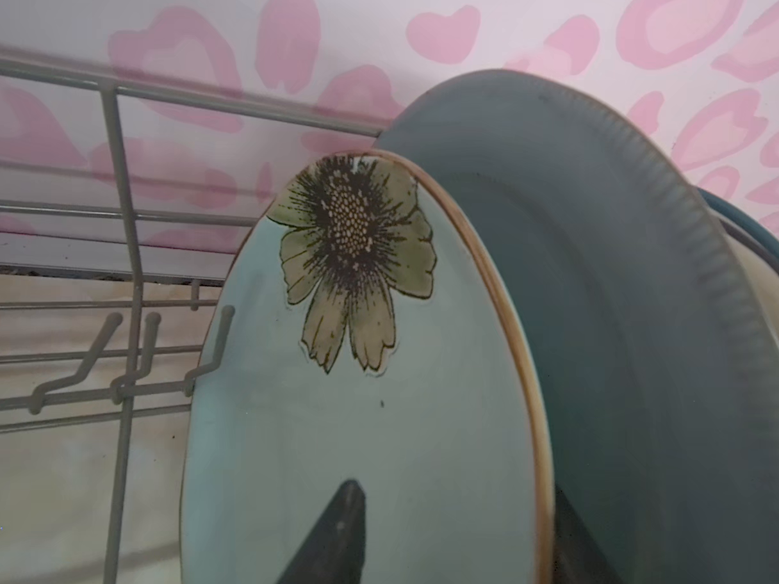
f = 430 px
Side of the grey-blue plate @ <644, 373> the gripper is on (as seen in the image): left
In terms of distance from the viewer, the pale blue-green plate @ <378, 407> is, compared with the grey-blue plate @ <644, 373>, farther.
Direction to move the gripper sideways, toward the pale blue-green plate @ <378, 407>: left.
